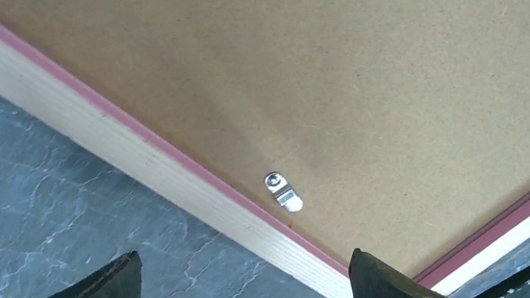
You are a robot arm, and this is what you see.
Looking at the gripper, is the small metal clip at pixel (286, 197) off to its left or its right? Right.
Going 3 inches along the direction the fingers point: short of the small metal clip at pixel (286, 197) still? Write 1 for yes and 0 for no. 0
